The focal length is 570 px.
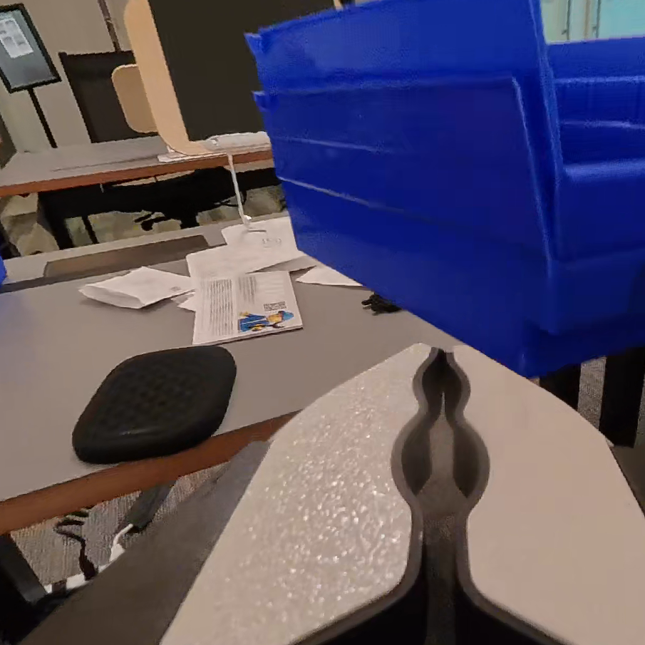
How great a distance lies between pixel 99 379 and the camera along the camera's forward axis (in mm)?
673

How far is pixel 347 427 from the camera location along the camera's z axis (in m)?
0.098

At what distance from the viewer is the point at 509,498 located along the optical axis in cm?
7.8

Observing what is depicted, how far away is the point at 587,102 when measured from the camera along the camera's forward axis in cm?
39.3

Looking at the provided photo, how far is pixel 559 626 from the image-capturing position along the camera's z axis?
0.058 metres

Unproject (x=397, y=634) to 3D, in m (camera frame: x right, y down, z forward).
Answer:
(0.009, 0.038, 0.066)

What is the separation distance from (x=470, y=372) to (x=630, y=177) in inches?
4.26

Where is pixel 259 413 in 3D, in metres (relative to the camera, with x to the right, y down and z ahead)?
(-0.053, 0.088, 0.555)

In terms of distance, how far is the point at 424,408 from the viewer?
102 millimetres

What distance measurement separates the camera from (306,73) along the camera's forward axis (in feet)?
1.049

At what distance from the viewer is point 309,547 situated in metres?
0.075

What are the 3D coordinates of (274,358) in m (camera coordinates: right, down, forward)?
(-0.044, 0.043, 0.654)

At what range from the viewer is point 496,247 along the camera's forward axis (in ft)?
0.652
